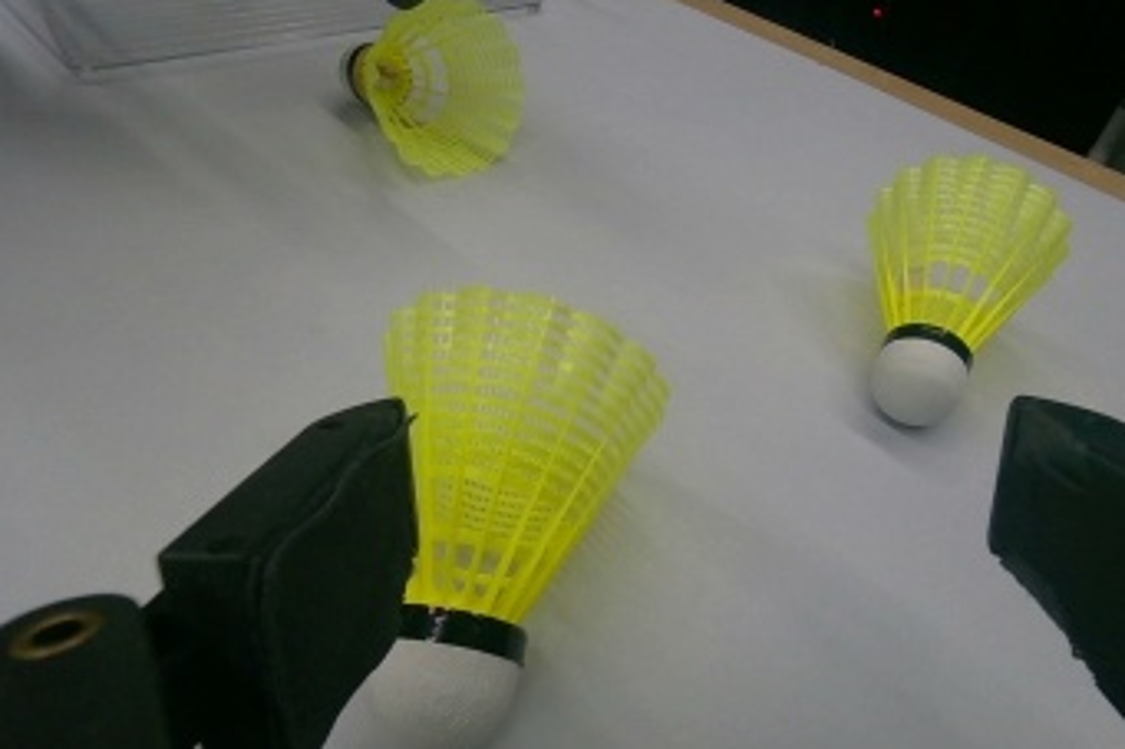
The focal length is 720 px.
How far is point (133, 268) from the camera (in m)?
0.217
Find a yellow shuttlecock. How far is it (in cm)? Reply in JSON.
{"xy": [532, 394], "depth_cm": 13.6}
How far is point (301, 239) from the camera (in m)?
0.241
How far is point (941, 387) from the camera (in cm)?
20.1
